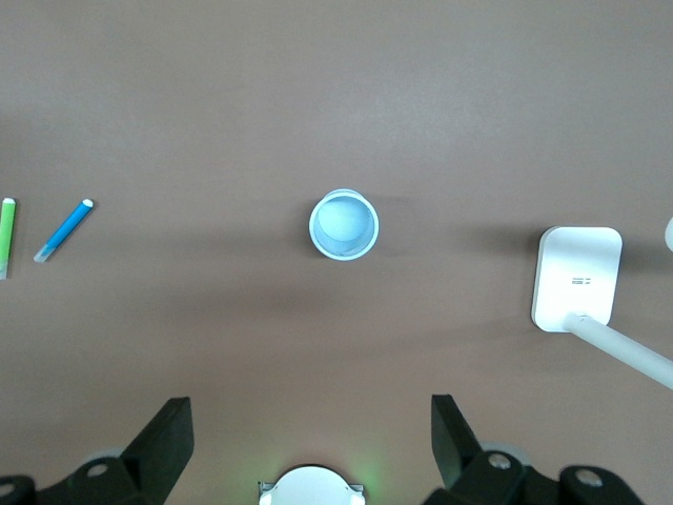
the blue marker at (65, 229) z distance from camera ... 61.9 centimetres
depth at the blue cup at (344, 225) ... 61.8 centimetres
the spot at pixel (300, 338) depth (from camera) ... 66.5 centimetres
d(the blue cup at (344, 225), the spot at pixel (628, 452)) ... 63.4 centimetres
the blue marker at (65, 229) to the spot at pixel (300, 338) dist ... 39.9 centimetres
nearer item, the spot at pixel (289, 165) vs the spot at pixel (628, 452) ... the spot at pixel (289, 165)
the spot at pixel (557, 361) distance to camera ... 66.7 centimetres
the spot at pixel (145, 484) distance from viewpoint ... 11.4 centimetres
